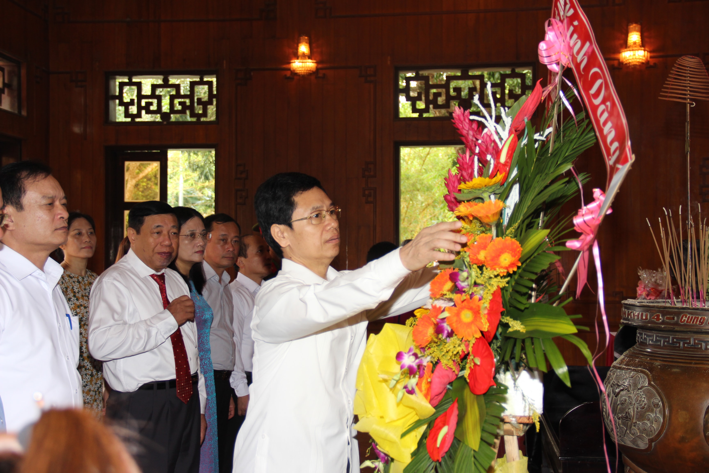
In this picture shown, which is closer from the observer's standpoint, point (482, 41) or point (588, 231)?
point (588, 231)

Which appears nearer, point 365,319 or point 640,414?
point 640,414

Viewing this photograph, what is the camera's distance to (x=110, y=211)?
201 inches

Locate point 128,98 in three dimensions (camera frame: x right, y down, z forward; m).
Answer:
(-2.11, -1.28, 5.10)

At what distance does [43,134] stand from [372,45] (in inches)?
121

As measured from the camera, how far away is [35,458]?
38 cm

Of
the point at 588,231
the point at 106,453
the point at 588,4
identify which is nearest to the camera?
the point at 106,453

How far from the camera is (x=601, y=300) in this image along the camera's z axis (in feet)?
2.55

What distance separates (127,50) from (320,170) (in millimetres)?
2111

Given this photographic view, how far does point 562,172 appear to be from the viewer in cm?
99

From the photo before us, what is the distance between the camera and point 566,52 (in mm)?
965

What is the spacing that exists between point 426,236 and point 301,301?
12.6 inches

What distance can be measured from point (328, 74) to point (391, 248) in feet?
7.29

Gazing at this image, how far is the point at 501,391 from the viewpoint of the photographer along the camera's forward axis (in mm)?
981

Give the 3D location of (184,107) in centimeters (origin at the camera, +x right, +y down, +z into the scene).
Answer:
(-155, -118, 500)

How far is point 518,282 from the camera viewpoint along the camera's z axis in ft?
3.26

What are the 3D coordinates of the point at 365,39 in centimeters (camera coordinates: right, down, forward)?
(10, -175, 488)

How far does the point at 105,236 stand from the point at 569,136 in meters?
4.81

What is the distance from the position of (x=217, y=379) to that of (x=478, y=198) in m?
2.27

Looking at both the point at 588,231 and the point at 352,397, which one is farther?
the point at 352,397

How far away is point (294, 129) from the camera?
4.96 m

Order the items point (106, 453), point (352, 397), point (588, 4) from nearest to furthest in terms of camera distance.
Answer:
point (106, 453)
point (352, 397)
point (588, 4)

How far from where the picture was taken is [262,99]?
4.96 meters
